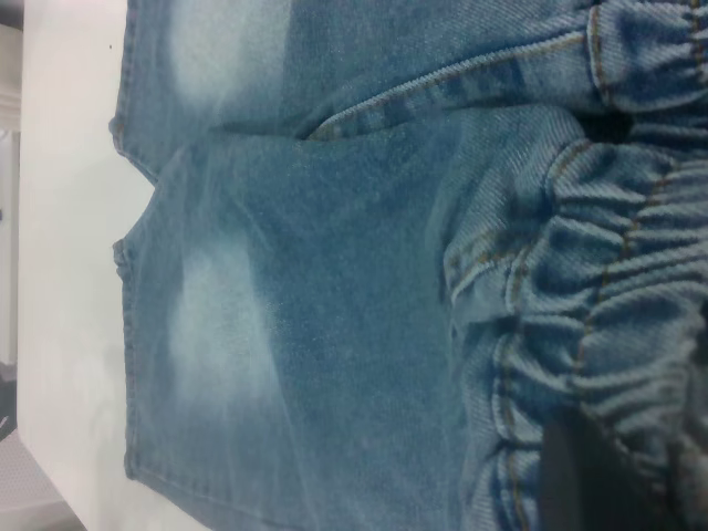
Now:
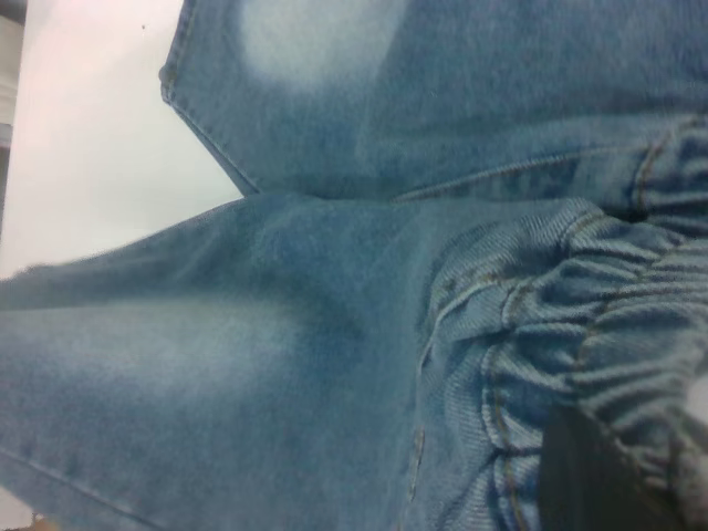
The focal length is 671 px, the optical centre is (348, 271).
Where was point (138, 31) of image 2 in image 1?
[107, 52]
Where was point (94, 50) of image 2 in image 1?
[74, 69]
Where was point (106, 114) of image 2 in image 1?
[86, 139]
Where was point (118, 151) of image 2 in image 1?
[97, 179]
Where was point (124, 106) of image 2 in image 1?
[99, 132]
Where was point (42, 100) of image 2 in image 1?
[39, 118]
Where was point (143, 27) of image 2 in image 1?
[110, 47]
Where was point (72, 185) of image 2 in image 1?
[64, 211]
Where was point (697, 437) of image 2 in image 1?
on the gripper
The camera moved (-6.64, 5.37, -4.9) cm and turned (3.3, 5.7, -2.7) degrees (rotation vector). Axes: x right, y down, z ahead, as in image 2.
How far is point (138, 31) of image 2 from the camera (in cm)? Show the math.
In image 1: (107, 52)
Lens distortion: small
Without the rotation = (107, 52) rotated by (-3.3, -5.7, 2.7) degrees = (44, 73)
Parallax in x = 44 - 138 = -94 px
Pixels from centre = 44 - 348 = -304 px
Depth = (focal length * move right - pixels from centre * move ahead) / parallax = (671 * (-6.64) - (-304) * (-4.9)) / (-94) = (-4455.44 - 1489.6) / (-94) = -5945.04 / (-94) = 63.2 cm
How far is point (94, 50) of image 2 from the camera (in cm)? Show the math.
In image 1: (74, 69)
Lens distortion: small
Without the rotation = (74, 69) rotated by (-3.3, -5.7, 2.7) degrees = (7, 88)
Parallax in x = 7 - 94 = -87 px
Pixels from centre = 7 - 348 = -341 px
Depth = (focal length * move right - pixels from centre * move ahead) / parallax = (671 * (-6.64) - (-341) * (-4.9)) / (-87) = (-4455.44 - 1670.9) / (-87) = -6126.34 / (-87) = 70.4 cm
